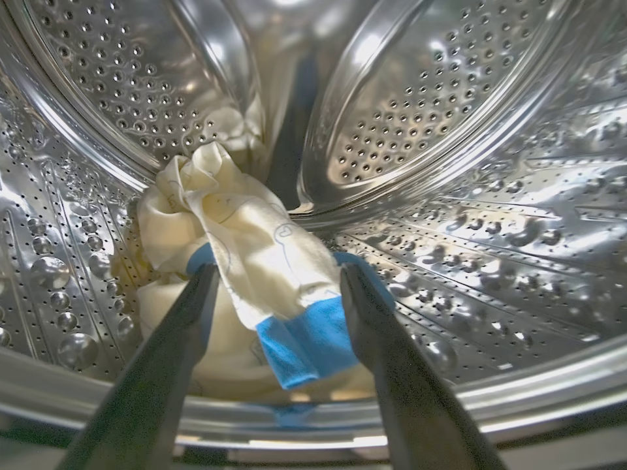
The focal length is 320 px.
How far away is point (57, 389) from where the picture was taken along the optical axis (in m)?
0.125

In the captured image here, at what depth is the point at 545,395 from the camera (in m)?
0.122

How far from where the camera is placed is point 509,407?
12.5cm

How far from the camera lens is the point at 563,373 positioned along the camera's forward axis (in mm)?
124

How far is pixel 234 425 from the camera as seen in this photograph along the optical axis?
5.49 inches

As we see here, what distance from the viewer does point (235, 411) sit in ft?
0.469

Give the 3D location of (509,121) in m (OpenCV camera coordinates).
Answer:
(0.150, -0.088, 0.256)

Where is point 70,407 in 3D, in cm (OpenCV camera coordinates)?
(-10.2, 7.3, 12.2)

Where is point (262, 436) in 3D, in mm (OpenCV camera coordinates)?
(-22, 87, 137)

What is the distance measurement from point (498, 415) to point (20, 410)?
0.597 ft

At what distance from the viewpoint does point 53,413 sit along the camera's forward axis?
117 millimetres

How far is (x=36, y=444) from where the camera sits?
0.107 metres

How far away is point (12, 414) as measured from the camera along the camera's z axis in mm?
107
